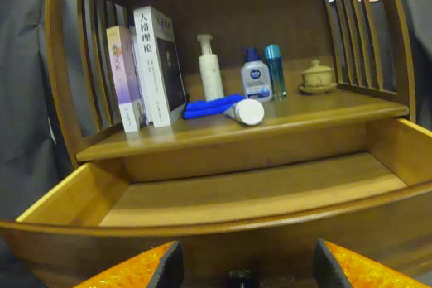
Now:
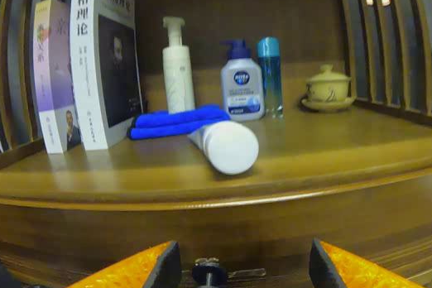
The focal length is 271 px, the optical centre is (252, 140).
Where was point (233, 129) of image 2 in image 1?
[251, 102]
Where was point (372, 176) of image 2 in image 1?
[324, 123]
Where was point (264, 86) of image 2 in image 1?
[271, 78]
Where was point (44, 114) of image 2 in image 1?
[123, 106]
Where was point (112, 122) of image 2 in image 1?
[171, 108]
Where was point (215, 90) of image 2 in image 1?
[237, 83]
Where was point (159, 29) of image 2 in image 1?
[193, 42]
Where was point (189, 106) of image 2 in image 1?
[220, 95]
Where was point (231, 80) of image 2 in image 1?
[248, 76]
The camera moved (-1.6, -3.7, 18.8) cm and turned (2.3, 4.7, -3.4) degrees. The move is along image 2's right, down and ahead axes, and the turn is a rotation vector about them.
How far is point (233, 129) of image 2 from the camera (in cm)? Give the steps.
Same point in image 1: (251, 102)
Lens distortion: too large to triangulate
Depth ≈ 18.9 cm
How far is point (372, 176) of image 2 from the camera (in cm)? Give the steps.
Same point in image 1: (324, 123)
Lens distortion: too large to triangulate
Depth ≈ 17.8 cm
